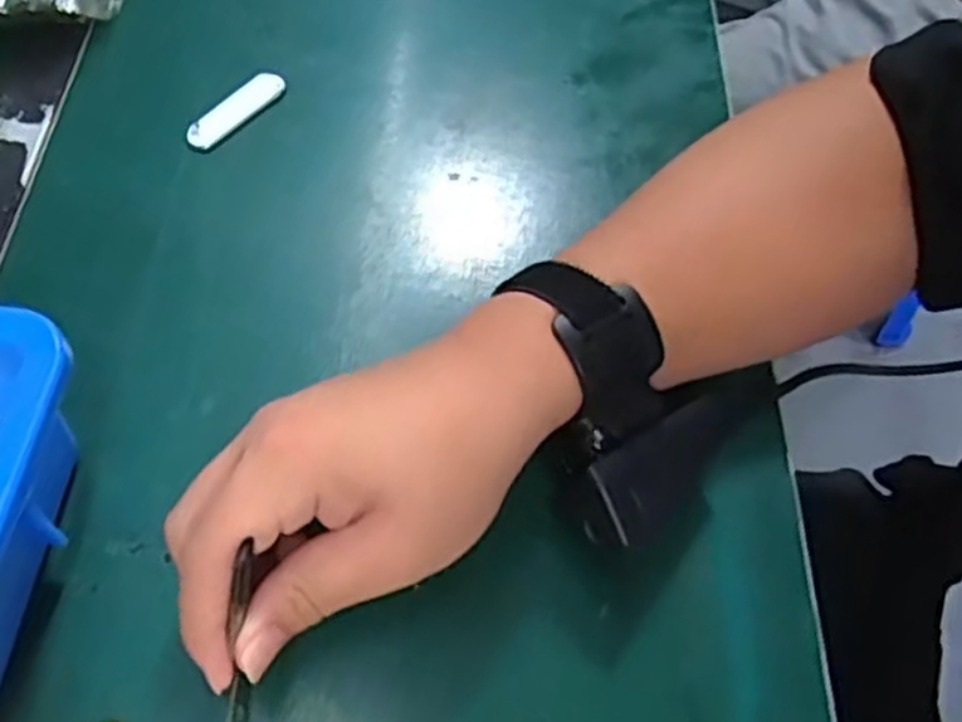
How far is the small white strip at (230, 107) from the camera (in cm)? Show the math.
Edges: (189, 147), (281, 76)
True size ≈ 6.0 cm
Apparent size = √((281 - 189)² + (147 - 76)²) = 116 px
Focal length ≈ 900 px
Depth = focal length × true size / apparent size = 900 × 6.0 / 116 = 46.6 cm
